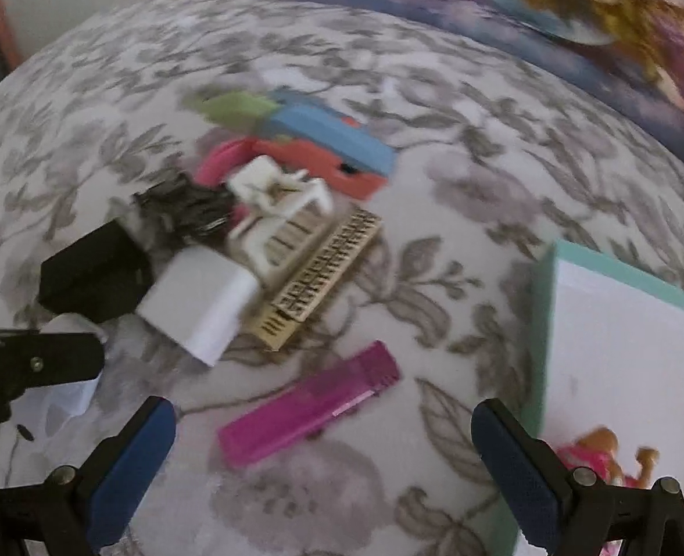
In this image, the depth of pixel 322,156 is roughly 6.8 inches.
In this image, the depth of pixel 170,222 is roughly 5.4 inches.
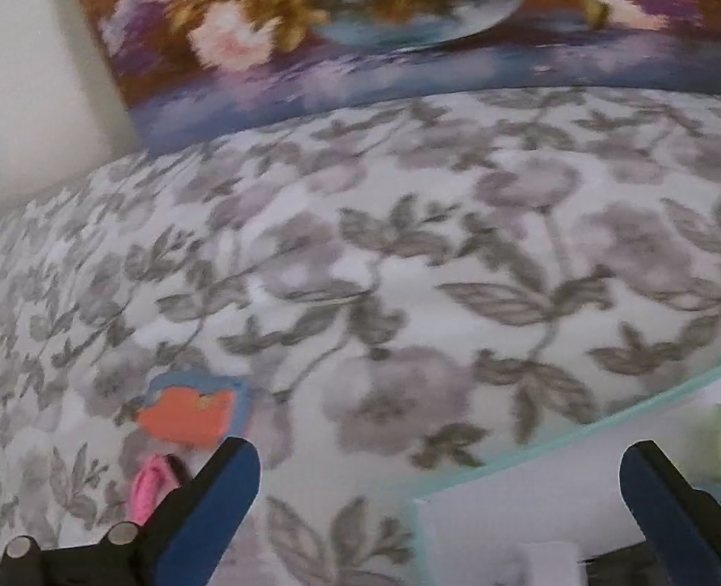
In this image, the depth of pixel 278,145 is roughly 14.2 inches.
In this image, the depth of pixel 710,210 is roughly 8.3 inches.
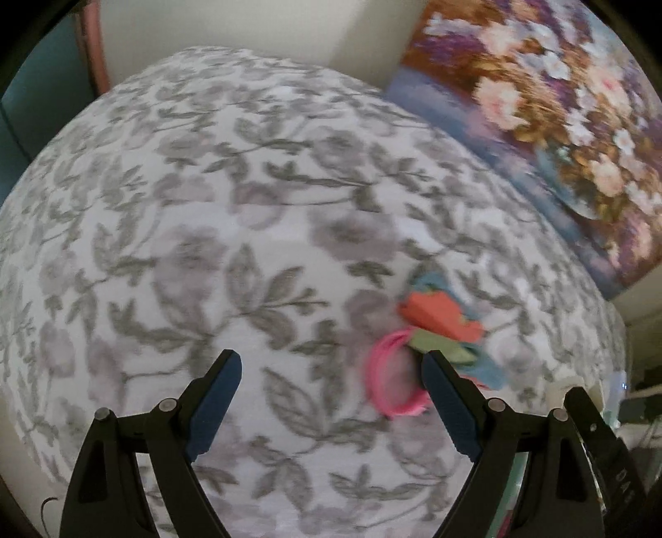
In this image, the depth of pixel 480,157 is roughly 11.6 inches.
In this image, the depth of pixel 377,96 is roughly 11.8 inches.
